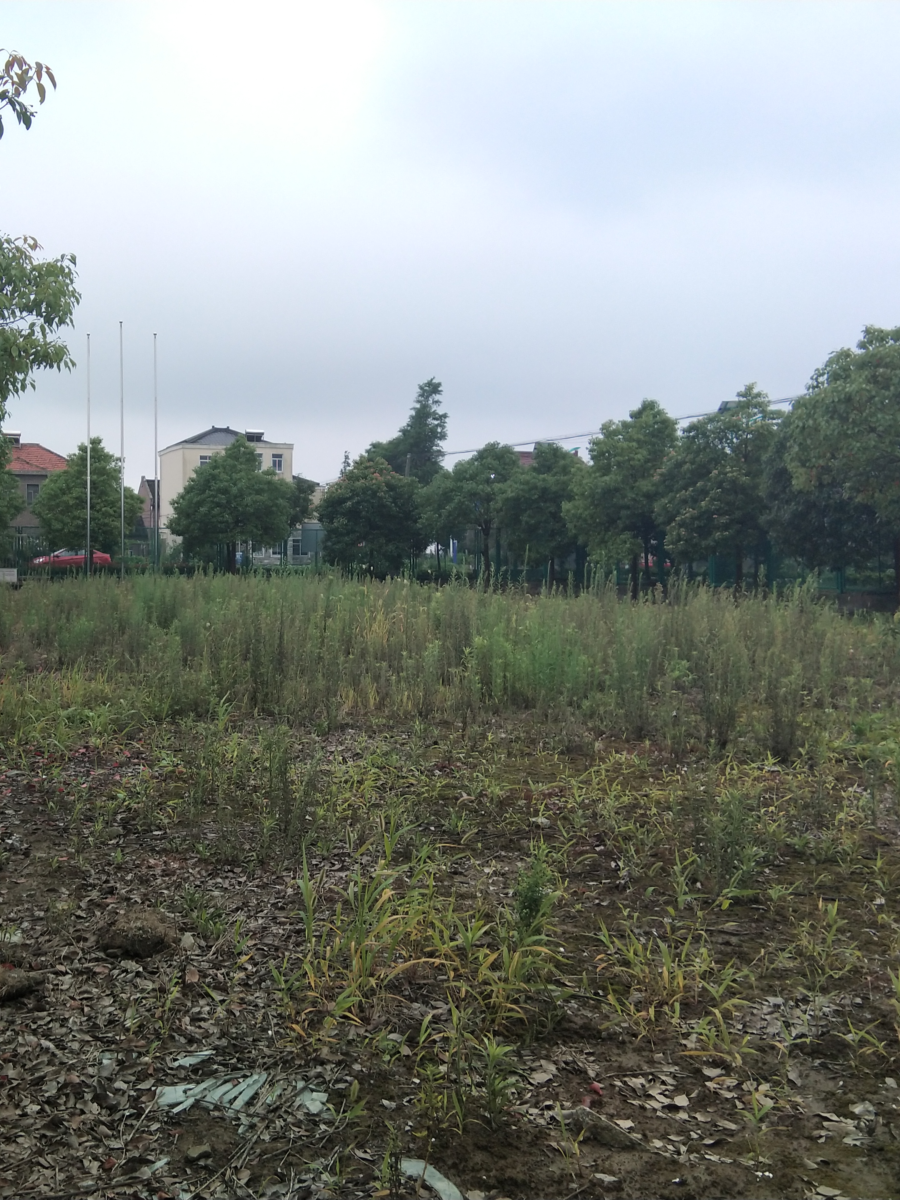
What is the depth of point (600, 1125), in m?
3.655
